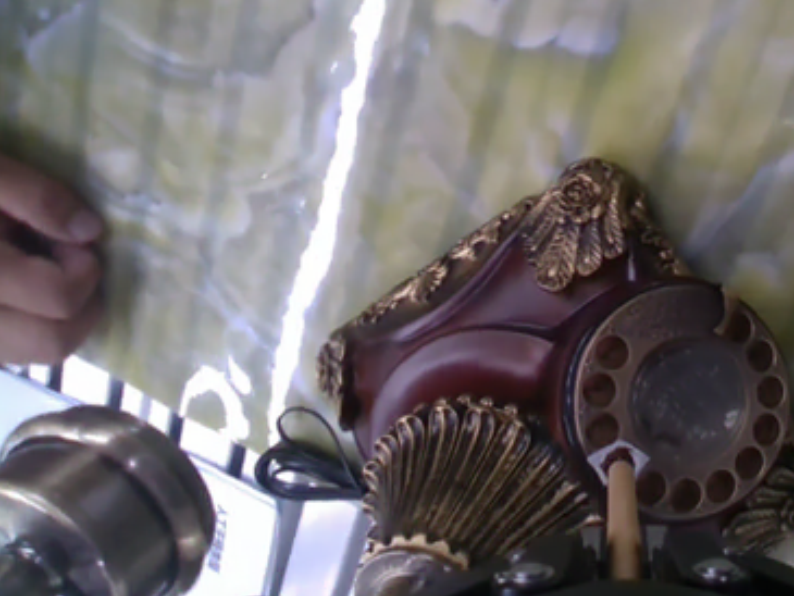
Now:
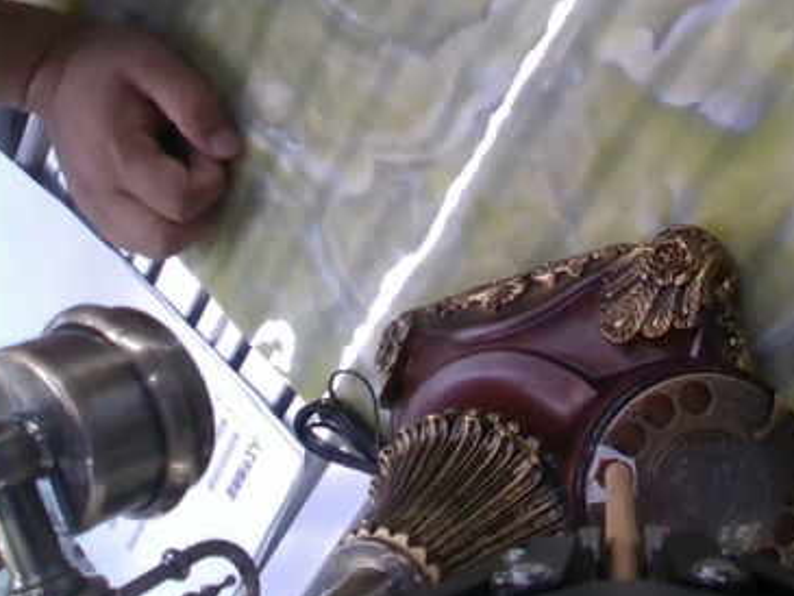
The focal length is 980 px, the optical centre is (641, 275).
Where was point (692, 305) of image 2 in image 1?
[615, 232]
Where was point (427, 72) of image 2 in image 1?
[271, 90]
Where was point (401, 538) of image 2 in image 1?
[418, 538]
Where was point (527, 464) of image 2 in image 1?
[513, 430]
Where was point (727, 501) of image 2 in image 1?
[708, 403]
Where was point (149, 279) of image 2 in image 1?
[52, 387]
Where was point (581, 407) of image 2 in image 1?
[545, 362]
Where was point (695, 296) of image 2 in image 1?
[615, 223]
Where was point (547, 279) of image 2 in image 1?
[466, 254]
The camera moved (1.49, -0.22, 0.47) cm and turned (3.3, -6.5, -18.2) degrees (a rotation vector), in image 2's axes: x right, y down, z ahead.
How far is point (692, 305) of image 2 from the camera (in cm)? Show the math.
Match in image 1: (615, 232)
Lens distortion: small
Without the rotation = (615, 232) rotated by (-3.3, 6.5, 18.2) degrees = (730, 299)
Disparity in x = 730 − 692 = 38 px
Pixels from centre = 730 − 641 = 89 px
Depth = (focal length × move right − pixels from centre × move ahead) / disparity = (980 × 1.49 − 89 × 0.47) / 38 = (1460.2 − 41.83) / 38 = 1418.37 / 38 = 37.3 cm
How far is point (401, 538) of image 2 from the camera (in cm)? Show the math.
Match in image 1: (418, 538)
Lens distortion: small
Without the rotation = (418, 538) rotated by (-3.3, 6.5, 18.2) degrees = (450, 526)
Disparity in x = 450 − 401 = 49 px
Pixels from centre = 450 − 641 = -191 px
Depth = (focal length × move right − pixels from centre × move ahead) / disparity = (980 × 1.49 − (-191) × 0.47) / 49 = (1460.2 − (-89.77)) / 49 = 1549.97 / 49 = 31.6 cm
